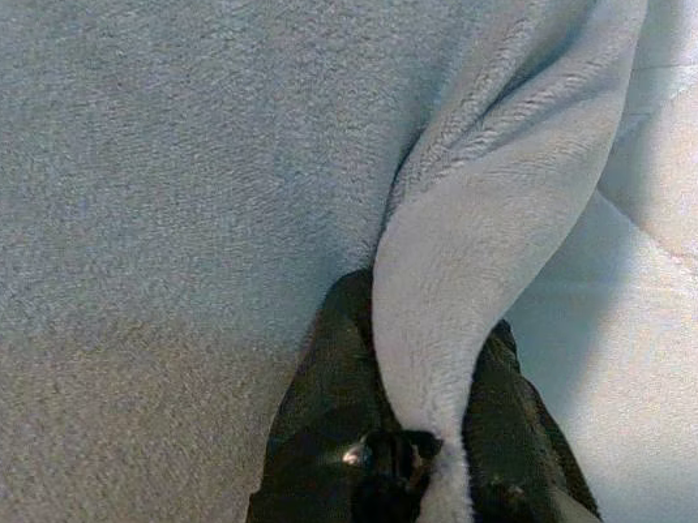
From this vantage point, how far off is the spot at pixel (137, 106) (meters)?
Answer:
~0.080 meters.
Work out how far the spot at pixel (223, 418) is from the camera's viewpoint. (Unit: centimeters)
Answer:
~8.0 centimeters.
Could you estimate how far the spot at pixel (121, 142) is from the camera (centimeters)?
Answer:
~8.0 centimeters.
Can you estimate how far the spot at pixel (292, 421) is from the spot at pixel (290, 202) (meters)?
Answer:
~0.037 meters.
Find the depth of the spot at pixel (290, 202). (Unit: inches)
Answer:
~3.4 inches.
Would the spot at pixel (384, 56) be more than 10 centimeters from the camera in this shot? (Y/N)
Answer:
N.
